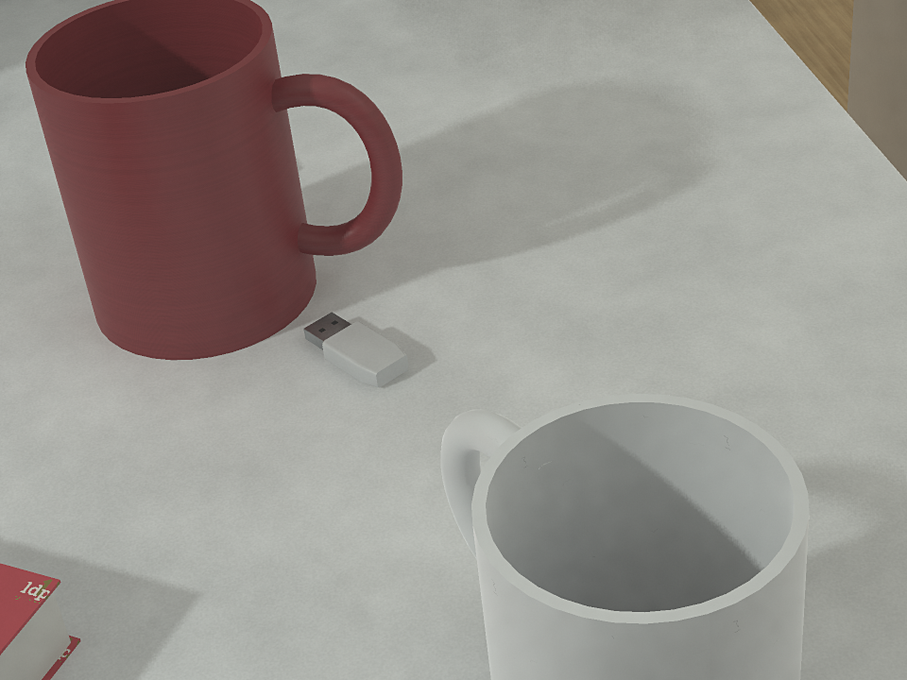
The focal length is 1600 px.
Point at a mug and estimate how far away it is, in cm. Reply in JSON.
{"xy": [193, 171], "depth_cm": 48.0}
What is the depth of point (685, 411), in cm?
35.7
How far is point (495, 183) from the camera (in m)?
0.59
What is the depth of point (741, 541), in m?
0.37
